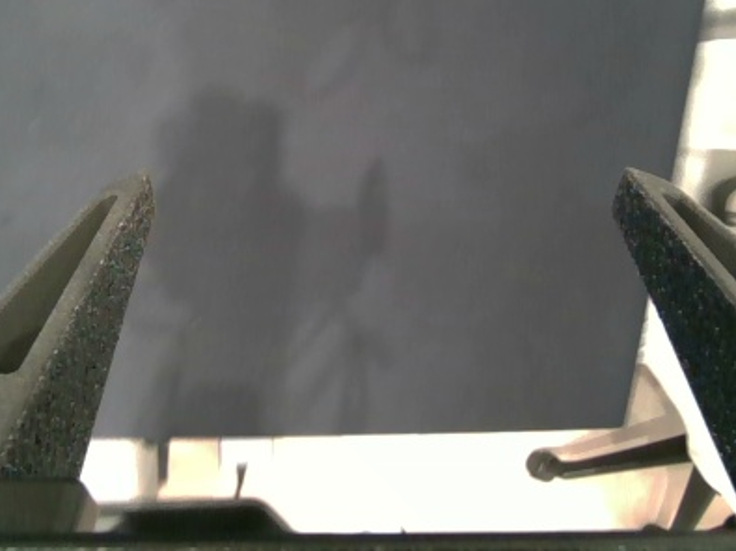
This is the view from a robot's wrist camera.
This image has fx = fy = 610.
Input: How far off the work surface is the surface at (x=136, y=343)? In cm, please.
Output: Its height is 0.0cm.
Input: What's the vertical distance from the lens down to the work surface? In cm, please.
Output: The camera is at 31.9cm.
